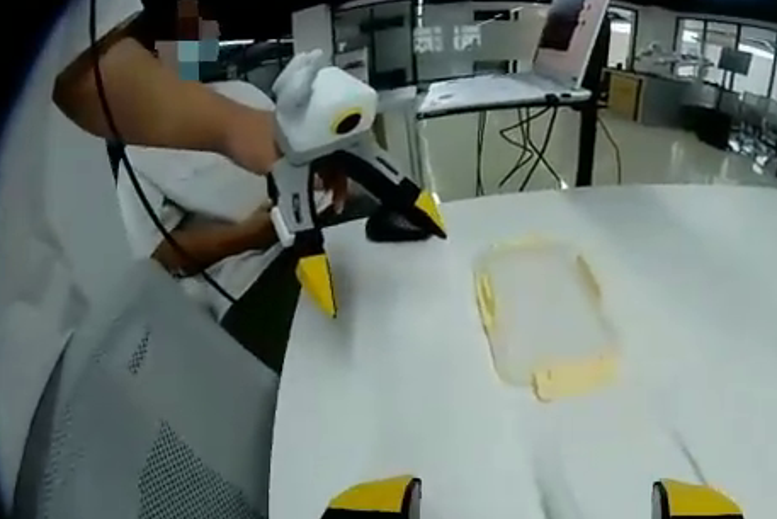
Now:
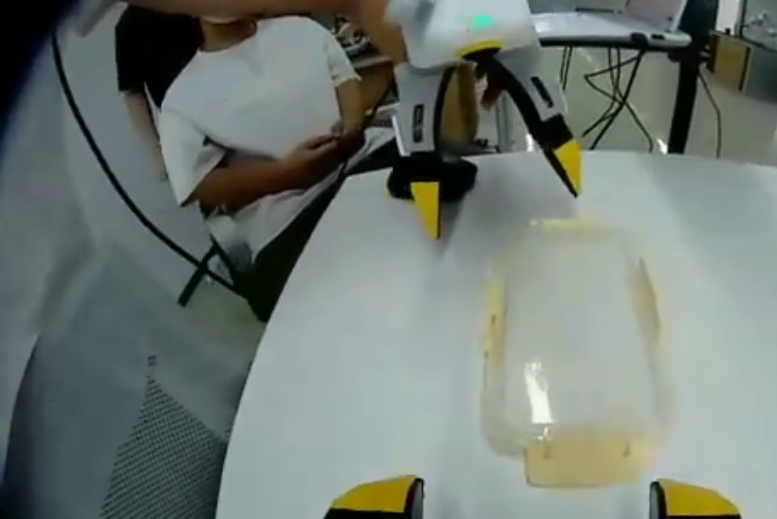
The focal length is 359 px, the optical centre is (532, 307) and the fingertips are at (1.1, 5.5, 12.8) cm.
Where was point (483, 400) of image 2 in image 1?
[491, 356]
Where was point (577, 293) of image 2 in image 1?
[539, 285]
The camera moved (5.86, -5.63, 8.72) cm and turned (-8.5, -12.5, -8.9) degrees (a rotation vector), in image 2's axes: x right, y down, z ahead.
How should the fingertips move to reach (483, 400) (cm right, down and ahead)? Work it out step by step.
In image 1: (491, 356)
Lens distortion: small
Without the rotation = (491, 356) rotated by (8.5, 12.5, 8.9) degrees = (567, 302)
Disparity in y = 302 - 400 = -98 px
Pixels from centre = 302 - 307 = -5 px
Depth = (focal length * move down - pixels from centre * move ahead) / disparity = (359 * (-5.63) - (-5) * 8.72) / (-98) = (-2021.17 - (-43.6)) / (-98) = -1977.57 / (-98) = 20.2 cm
Right of the camera ~ -2.8 cm
Down from the camera ~ 5.4 cm
From the fingertips = (right, down, depth) - fingertips = (-2.8, 5.4, 20.2) - (1.1, 5.5, 12.8) = (-3.9, -0.1, 7.4) cm
If I closed now, would that point be between the fingertips? no
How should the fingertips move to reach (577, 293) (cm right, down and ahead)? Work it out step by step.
In image 1: (539, 285)
Lens distortion: small
Without the rotation = (539, 285) rotated by (8.5, 12.5, 8.9) degrees = (628, 237)
Disparity in y = 237 - 293 = -56 px
Pixels from centre = 237 - 307 = -70 px
Depth = (focal length * move down - pixels from centre * move ahead) / disparity = (359 * (-5.63) - (-70) * 8.72) / (-56) = (-2021.17 - (-610.4)) / (-56) = -1410.77 / (-56) = 25.2 cm
Right of the camera = (x - centre x) * depth / focal length = (577 - 532) * 25.2 / 359 = 3.2 cm
Down from the camera = (y - centre y) * depth / focal length = (293 - 307) * 25.2 / 359 = -1.0 cm
From the fingertips = (right, down, depth) - fingertips = (3.2, -1.0, 25.2) - (1.1, 5.5, 12.8) = (2.1, -6.5, 12.4) cm
If I closed now, would that point be between the fingertips? no
